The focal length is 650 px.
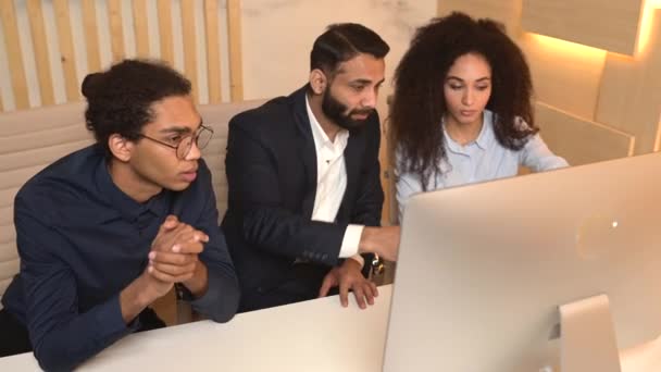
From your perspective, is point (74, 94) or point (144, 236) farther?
point (74, 94)

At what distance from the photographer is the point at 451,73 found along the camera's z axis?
1776 mm

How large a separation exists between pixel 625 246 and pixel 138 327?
1.02 meters

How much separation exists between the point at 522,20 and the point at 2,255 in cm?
187

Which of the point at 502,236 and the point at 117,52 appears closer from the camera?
the point at 502,236

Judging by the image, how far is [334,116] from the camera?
1.67 m

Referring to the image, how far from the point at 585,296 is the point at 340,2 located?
2330 mm

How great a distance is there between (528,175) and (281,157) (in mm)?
894

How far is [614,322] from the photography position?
976 mm

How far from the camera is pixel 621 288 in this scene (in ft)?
3.11

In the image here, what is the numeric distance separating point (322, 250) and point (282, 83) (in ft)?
5.44

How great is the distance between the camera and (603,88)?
2104 millimetres

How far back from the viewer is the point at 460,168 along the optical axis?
184 cm

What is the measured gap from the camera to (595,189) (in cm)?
85

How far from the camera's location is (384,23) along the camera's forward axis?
123 inches

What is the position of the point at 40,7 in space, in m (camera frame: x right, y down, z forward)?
(-1.09, -0.67, 2.46)

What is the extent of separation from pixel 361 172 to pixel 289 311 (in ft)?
2.16

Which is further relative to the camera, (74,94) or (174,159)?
(74,94)

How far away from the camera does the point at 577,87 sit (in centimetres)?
221

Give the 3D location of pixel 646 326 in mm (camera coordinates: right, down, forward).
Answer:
(495, 220, 1023)

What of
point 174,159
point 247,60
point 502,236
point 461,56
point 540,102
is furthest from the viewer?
point 247,60

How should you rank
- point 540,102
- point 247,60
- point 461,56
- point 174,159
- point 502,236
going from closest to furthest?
point 502,236
point 174,159
point 461,56
point 540,102
point 247,60

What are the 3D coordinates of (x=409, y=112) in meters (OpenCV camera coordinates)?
(0.22, -0.21, 1.84)
